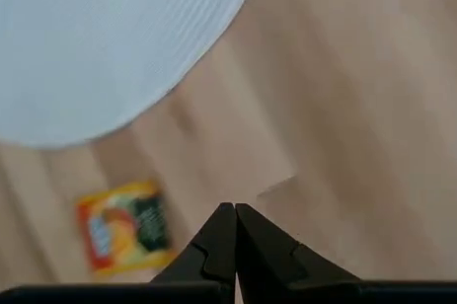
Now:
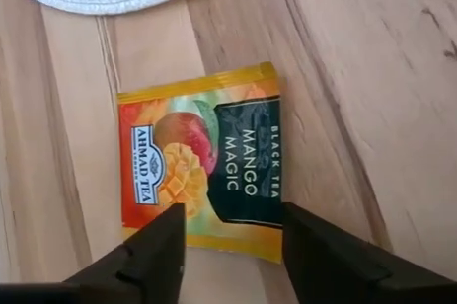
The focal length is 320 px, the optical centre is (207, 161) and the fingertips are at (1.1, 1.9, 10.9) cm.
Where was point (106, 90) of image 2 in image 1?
[51, 192]
